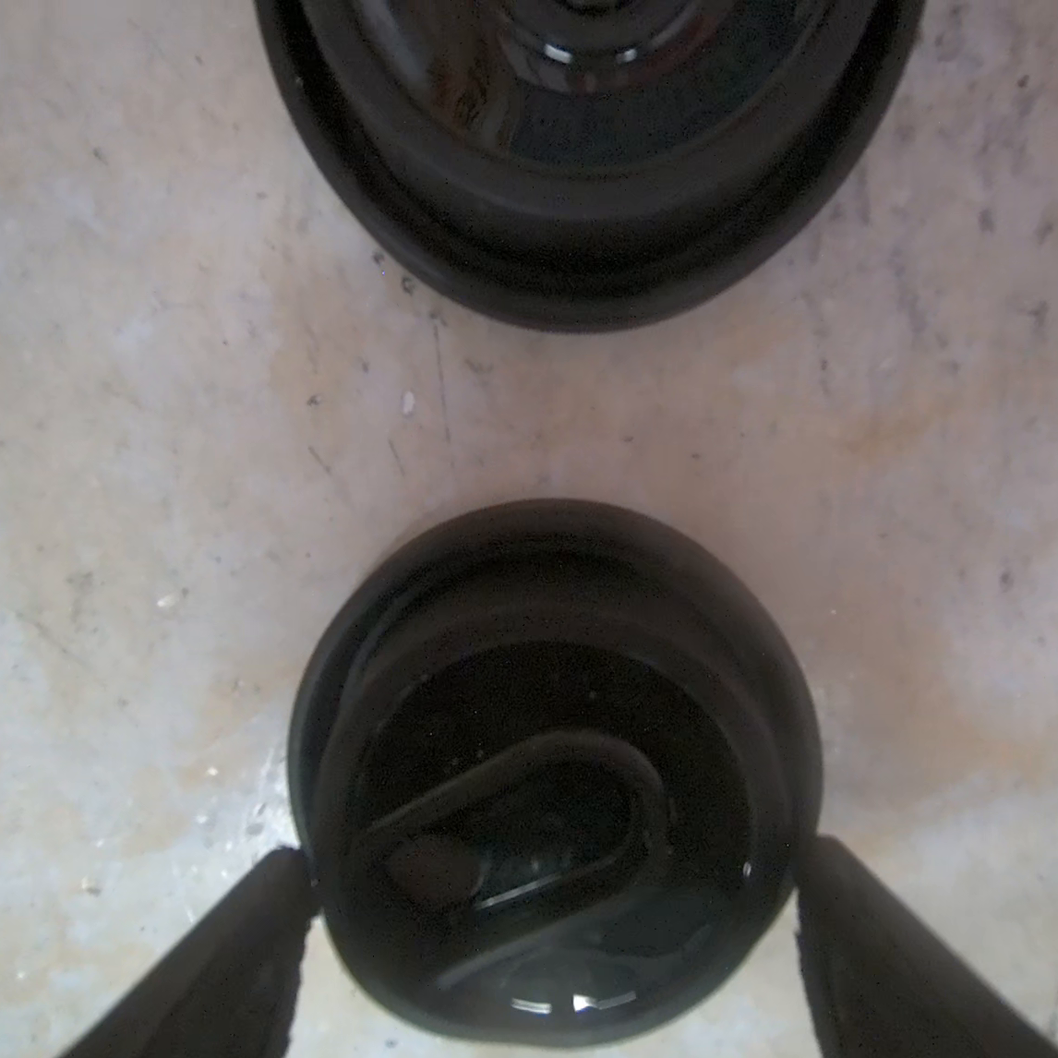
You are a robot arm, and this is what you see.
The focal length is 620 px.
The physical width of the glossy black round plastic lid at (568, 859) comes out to 8.4 cm.
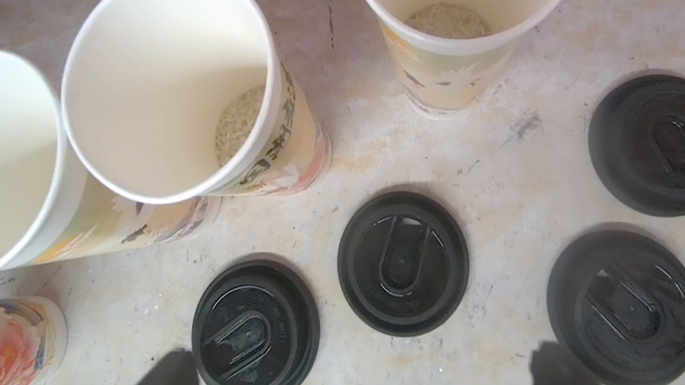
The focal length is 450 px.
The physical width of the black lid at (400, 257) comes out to 8.7 cm.
